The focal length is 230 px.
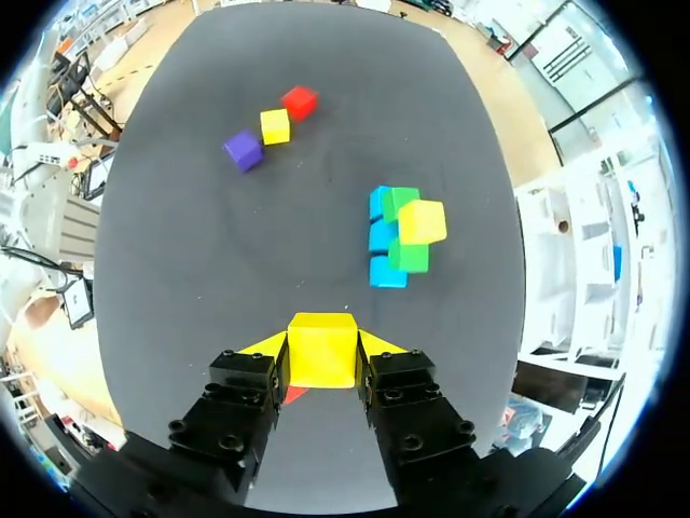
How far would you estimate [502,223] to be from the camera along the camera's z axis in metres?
0.290

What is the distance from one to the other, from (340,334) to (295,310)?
0.462ft

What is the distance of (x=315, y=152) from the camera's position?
252 millimetres

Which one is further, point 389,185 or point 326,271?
point 389,185

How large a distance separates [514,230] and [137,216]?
0.564m

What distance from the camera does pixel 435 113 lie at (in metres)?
0.293

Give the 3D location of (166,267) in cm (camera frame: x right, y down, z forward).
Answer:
(-18.6, 1.8, 21.0)

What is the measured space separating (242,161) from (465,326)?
0.341 m

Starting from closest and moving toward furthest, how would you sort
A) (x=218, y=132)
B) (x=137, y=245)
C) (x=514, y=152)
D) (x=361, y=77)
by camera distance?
(x=137, y=245)
(x=218, y=132)
(x=361, y=77)
(x=514, y=152)

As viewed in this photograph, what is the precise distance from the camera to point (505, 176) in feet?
1.002

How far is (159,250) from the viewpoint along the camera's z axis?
0.210 meters

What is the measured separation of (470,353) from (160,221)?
17.39 inches

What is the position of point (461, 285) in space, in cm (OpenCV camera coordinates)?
(17.4, 4.5, 26.4)

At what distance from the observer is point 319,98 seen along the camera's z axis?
0.263 m

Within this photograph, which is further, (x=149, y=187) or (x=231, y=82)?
(x=231, y=82)

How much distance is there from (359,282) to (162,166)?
286 millimetres

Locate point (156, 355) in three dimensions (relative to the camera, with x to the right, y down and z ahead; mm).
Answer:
(-209, 125, 194)

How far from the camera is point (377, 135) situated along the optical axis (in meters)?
0.269

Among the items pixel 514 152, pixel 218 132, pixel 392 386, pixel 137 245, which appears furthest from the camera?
pixel 514 152

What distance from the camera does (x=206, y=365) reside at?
0.672 feet

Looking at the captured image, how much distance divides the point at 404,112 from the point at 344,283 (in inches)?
10.36

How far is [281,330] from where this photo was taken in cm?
22.5
